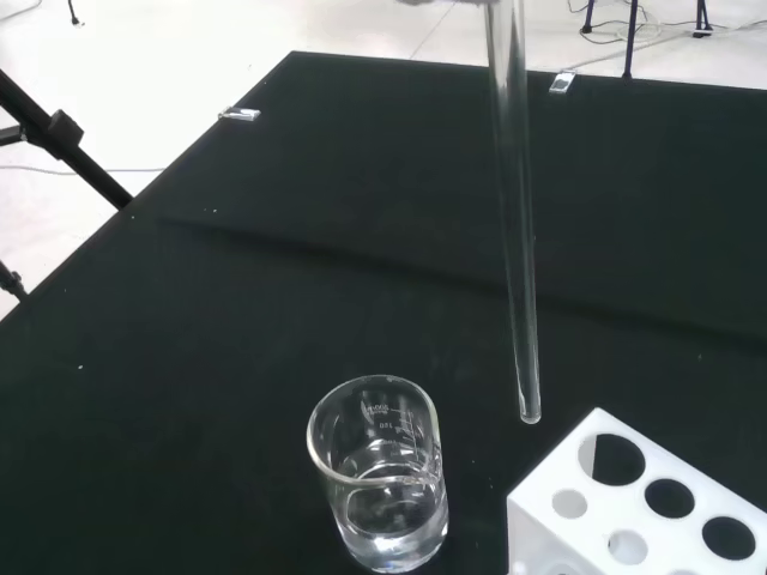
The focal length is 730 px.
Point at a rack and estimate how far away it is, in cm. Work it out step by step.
Pixel: (647, 498)
Endpoints: (512, 491), (731, 491)
Size in the image = 731 − 512 = 219 px
Physical size ≈ 9.5 cm
Depth = focal length × physical size / size in the image = 730 × 9.5 / 219 = 31.7 cm
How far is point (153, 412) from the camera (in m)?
0.520
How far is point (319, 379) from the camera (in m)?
0.521
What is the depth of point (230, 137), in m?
0.773
